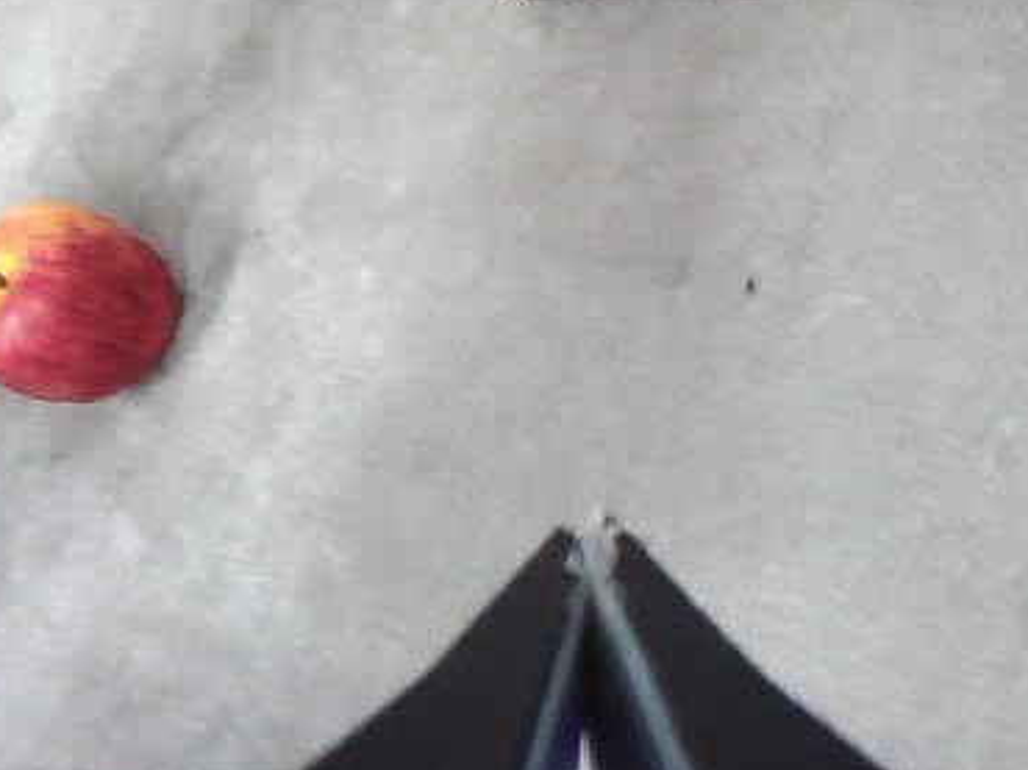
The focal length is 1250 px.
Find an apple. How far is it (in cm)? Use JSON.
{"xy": [68, 304], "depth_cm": 44.7}
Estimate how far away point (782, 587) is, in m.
0.335
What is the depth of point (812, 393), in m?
0.351
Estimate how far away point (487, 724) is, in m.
0.088
